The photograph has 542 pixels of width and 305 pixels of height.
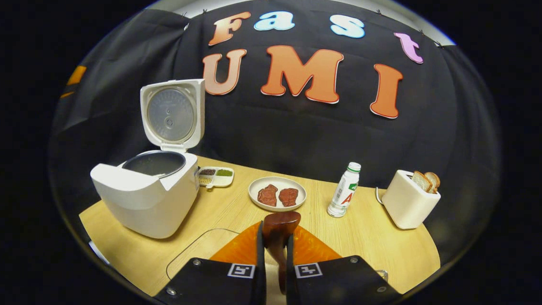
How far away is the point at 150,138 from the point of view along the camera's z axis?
38.8cm

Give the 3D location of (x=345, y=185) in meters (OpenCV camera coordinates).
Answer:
(0.208, 0.103, 0.379)

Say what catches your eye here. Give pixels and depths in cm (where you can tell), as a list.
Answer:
- small condiment tray [214,175]: 61.3 cm
- wooden table [234,215]: 39.6 cm
- cooker [147,198]: 18.2 cm
- dark wooden spoon [279,226]: 10.2 cm
- white bottle [345,191]: 38.0 cm
- clear container [195,250]

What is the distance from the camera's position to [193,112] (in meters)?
0.368

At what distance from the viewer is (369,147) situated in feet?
2.109

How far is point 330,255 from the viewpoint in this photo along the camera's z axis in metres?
0.075

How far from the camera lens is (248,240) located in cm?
10.1

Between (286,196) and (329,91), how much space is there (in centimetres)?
54.8

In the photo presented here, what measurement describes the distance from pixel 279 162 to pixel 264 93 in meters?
0.414

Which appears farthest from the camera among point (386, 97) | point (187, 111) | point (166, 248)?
point (386, 97)

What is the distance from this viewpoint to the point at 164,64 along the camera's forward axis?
68.2cm

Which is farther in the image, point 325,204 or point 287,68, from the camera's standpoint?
point 287,68

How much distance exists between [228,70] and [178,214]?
0.796 meters

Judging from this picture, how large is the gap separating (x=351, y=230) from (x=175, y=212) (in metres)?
0.461

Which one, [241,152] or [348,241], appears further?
[241,152]

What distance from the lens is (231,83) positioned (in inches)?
28.74

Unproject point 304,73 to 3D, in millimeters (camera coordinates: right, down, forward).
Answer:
(153, -419, 614)

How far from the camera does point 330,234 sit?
333 mm
